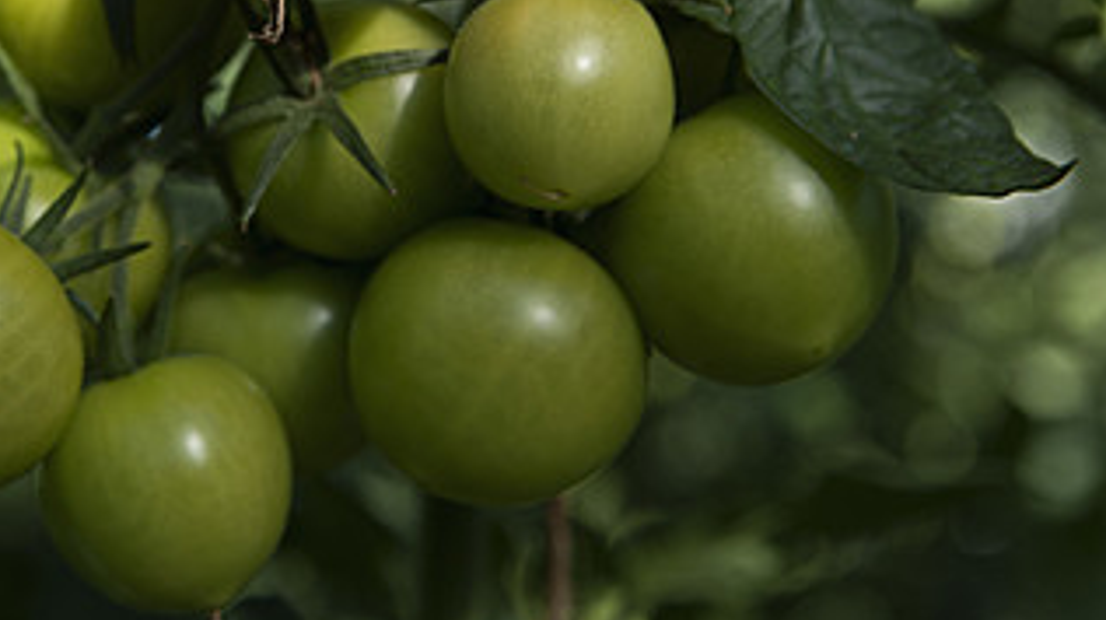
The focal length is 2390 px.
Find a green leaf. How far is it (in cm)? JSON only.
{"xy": [859, 61], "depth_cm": 26.2}
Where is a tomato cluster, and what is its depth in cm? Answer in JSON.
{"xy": [351, 138], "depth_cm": 26.1}
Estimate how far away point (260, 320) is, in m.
0.279
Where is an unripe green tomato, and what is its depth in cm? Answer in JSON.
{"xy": [750, 246], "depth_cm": 25.9}
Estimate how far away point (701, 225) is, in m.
0.260
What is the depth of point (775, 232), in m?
0.259
